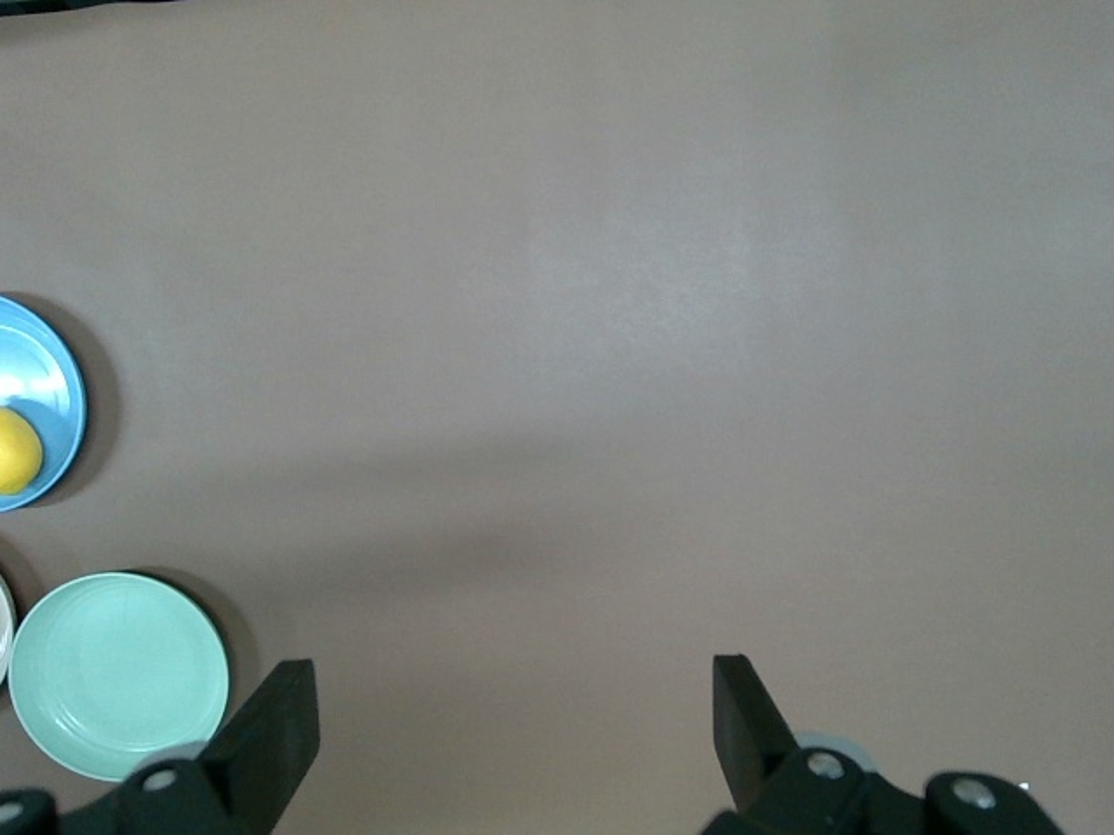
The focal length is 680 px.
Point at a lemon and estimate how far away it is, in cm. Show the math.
Pixel: (14, 449)
Edges: (21, 418), (21, 489)
Size in pixels = 489 - 418 = 71 px
Physical size ~ 6.2 cm
Distance = focal length * physical size / size in pixels = 680 * 6.2 / 71 = 59.4 cm
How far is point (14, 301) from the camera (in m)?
0.599
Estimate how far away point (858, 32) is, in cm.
57.6
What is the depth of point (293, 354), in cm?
60.3
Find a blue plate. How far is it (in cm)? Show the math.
Pixel: (51, 373)
Edges: (44, 320), (44, 494)
Size in pixels = 494 - 320 = 174 px
Physical size ~ 15.4 cm
Distance = focal length * physical size / size in pixels = 680 * 15.4 / 174 = 60.2 cm
